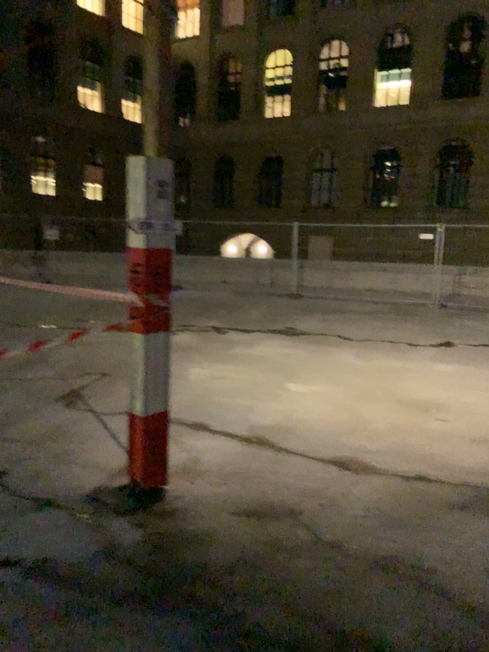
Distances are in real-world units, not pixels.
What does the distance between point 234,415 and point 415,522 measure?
207 centimetres

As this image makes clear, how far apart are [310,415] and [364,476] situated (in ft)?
3.76

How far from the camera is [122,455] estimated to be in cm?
389

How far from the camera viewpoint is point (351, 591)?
96.7 inches

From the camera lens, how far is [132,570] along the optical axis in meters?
2.59

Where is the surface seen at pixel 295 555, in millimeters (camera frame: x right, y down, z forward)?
(261, 1187, 2740)

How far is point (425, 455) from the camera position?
160 inches

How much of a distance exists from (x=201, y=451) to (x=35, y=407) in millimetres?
1798

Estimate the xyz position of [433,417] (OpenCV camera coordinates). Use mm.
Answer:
(1650, 861, 4754)

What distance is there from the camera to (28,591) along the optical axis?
2420 mm

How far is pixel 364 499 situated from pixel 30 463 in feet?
7.50

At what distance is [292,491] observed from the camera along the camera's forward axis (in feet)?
11.4

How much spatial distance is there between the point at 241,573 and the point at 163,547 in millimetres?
452

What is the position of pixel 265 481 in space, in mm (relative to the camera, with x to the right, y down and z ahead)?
(142, 1079, 3623)

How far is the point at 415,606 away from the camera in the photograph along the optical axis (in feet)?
7.75

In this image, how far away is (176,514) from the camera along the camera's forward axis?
3133 millimetres

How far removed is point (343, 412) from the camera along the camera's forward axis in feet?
16.1
